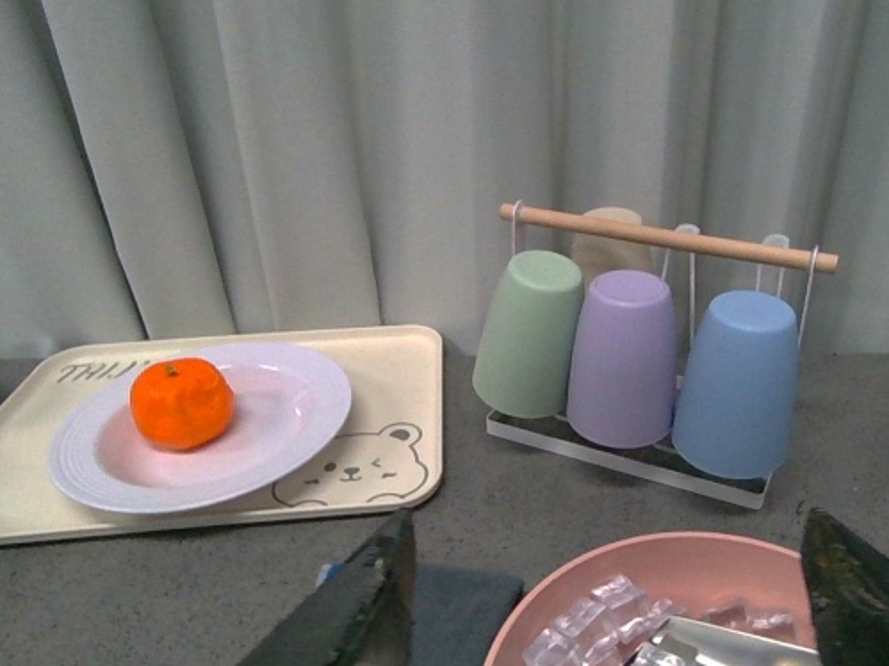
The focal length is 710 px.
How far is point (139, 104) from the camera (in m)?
0.57
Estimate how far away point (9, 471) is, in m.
0.56
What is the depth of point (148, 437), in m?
0.55
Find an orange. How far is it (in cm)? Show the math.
Location: (182, 401)
Endpoints: (182, 358), (182, 449)
Size in the image = 449 - 358 = 91 px
Actual size ≈ 7.2 cm
Distance = focal length · actual size / size in the image = 710 · 7.2 / 91 = 56.2 cm
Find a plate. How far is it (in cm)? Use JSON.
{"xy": [293, 392], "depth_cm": 62.5}
